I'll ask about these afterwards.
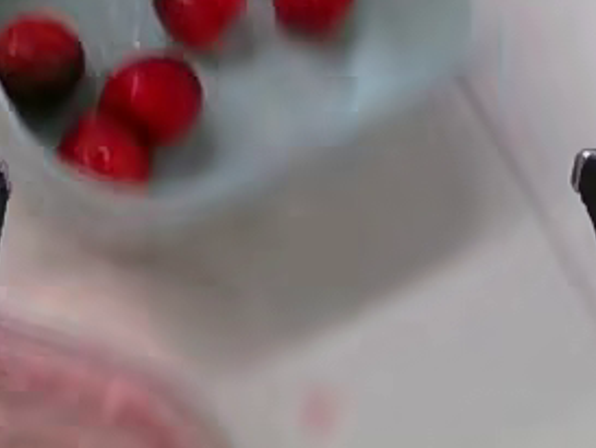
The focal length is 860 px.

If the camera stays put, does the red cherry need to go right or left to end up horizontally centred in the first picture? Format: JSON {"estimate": "right"}
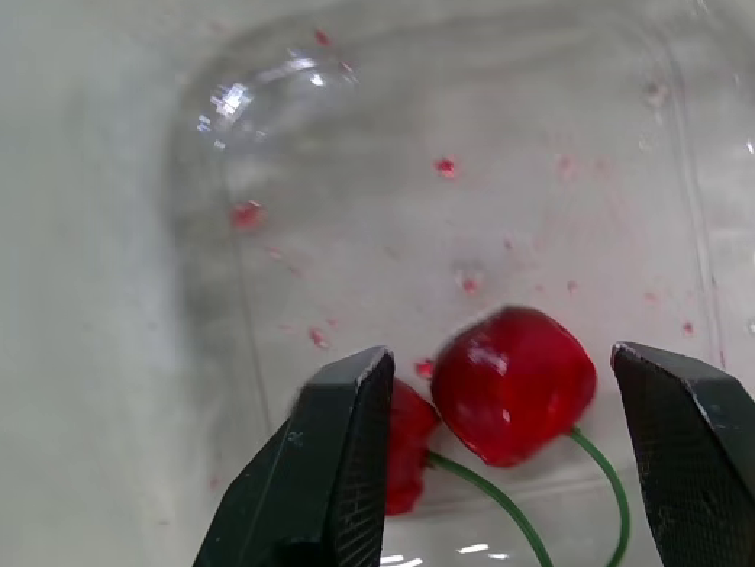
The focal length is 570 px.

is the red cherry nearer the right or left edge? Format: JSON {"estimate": "right"}
